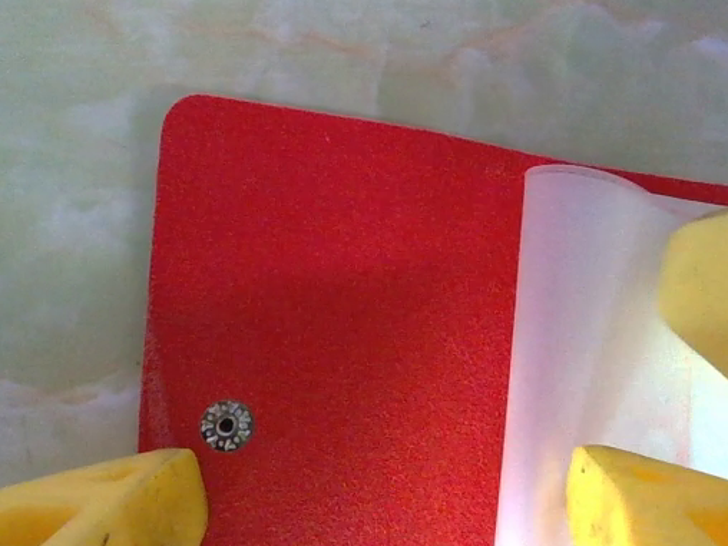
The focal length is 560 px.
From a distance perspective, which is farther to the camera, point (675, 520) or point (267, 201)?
point (267, 201)

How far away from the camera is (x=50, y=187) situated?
95 mm

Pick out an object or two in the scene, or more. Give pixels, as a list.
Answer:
- clear pockets [581,336]

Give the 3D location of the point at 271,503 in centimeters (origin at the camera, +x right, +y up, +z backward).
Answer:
(-1.6, -3.9, -9.6)

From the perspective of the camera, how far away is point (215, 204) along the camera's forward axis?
99 mm

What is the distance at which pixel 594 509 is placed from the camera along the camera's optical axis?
82 millimetres

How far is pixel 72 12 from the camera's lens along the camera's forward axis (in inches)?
3.87

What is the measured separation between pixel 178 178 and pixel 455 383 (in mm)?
62

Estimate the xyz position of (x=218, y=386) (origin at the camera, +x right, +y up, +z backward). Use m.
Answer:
(-0.025, -0.019, -0.096)

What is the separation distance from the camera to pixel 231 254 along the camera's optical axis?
0.098m

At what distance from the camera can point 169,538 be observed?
0.081 metres

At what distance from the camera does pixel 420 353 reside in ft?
0.341

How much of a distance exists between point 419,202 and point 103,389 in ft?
0.211

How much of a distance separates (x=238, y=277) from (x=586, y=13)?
3.87 inches

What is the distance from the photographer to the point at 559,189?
0.373 feet

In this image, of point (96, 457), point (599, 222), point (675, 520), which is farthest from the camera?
point (599, 222)

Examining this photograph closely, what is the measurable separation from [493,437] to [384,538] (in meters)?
0.026

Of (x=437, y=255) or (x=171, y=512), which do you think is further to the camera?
(x=437, y=255)
